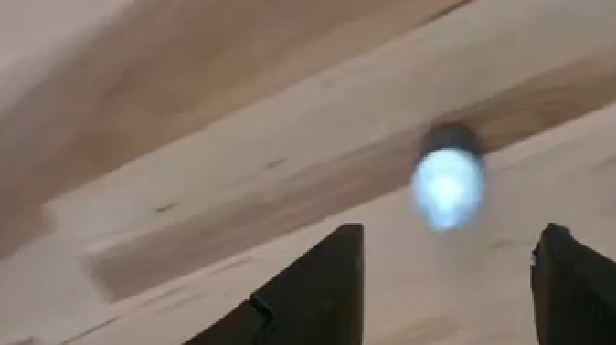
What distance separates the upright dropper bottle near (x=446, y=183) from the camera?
146 mm
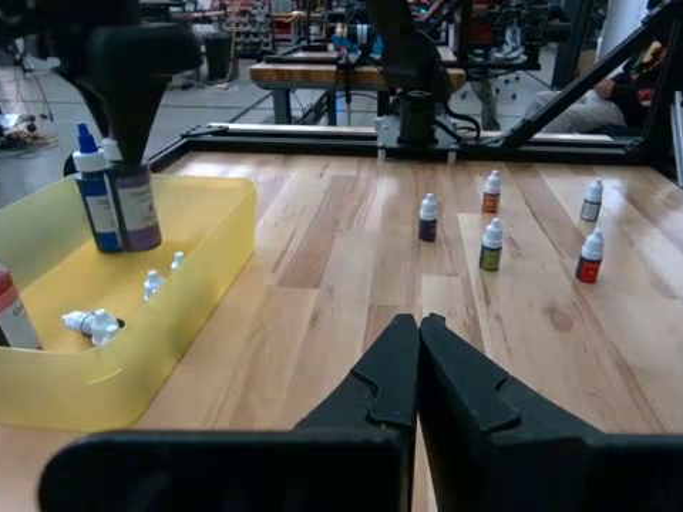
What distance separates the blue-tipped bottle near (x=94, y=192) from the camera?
438 mm
